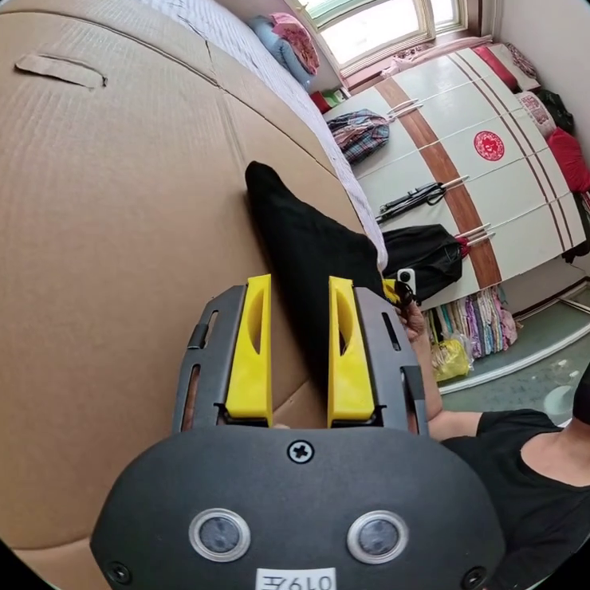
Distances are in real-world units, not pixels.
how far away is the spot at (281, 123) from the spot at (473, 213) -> approx. 2.50 metres
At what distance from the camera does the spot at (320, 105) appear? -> approx. 2.61 metres
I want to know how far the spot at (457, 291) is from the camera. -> approx. 2.21 metres
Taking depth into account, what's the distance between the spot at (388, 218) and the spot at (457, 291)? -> approx. 1.20 metres
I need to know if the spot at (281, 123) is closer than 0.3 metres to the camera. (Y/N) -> N
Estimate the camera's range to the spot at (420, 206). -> approx. 2.29 metres
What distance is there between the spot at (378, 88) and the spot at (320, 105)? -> approx. 0.93 metres
